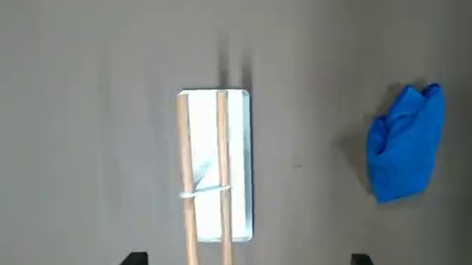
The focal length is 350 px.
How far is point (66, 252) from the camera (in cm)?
56.8
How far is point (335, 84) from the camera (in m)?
0.515
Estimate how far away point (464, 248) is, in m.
0.556
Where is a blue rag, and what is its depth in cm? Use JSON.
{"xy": [403, 141], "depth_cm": 49.0}
